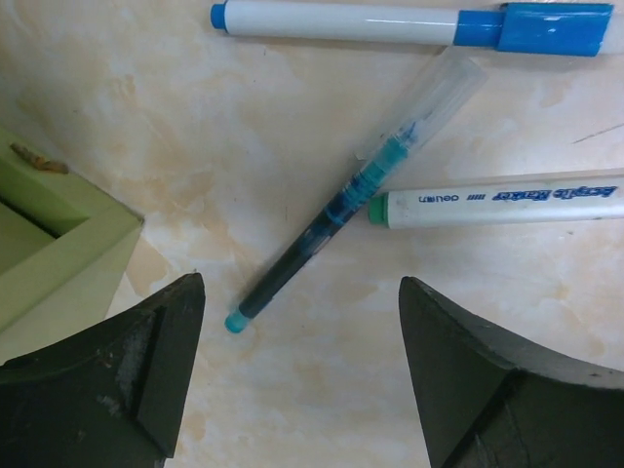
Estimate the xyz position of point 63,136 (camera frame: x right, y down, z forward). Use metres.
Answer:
(-0.103, -0.041, 0.171)

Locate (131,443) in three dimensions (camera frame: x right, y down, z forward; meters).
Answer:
(-0.038, 0.044, 0.086)

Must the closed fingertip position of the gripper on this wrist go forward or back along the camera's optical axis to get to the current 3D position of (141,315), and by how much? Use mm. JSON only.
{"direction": "back", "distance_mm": 47}

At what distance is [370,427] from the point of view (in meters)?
0.208

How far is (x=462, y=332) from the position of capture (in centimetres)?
9.4

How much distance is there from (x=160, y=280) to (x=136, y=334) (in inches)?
4.34

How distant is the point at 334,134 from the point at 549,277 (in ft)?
0.297

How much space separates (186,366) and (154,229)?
0.076 meters

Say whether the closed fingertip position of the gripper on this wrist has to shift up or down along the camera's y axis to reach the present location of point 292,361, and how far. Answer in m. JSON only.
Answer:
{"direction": "down", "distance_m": 0.041}

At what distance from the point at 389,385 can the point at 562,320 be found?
0.251 feet

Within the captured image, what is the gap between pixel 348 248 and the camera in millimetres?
164

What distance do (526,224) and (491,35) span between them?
2.50 inches

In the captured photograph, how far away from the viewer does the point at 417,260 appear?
159 millimetres

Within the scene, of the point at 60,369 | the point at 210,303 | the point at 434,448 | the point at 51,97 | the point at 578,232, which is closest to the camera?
the point at 60,369

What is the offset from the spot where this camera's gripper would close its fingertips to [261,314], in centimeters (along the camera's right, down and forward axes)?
(-1.8, 1.7, 4.1)

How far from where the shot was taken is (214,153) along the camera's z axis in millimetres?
158

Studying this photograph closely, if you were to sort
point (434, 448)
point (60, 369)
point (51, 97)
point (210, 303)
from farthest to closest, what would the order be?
1. point (210, 303)
2. point (51, 97)
3. point (434, 448)
4. point (60, 369)

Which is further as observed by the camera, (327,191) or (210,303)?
(210,303)

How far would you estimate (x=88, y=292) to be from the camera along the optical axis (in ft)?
0.531

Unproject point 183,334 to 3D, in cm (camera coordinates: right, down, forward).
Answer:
(-3.8, 3.0, 12.4)

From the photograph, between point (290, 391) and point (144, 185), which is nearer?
point (144, 185)

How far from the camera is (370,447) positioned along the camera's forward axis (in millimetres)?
215

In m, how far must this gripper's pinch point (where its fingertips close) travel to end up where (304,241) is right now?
0.019

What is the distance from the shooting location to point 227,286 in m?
0.187

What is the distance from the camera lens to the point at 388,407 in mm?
198

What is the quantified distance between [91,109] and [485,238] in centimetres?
15.6

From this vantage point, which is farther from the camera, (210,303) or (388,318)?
(210,303)
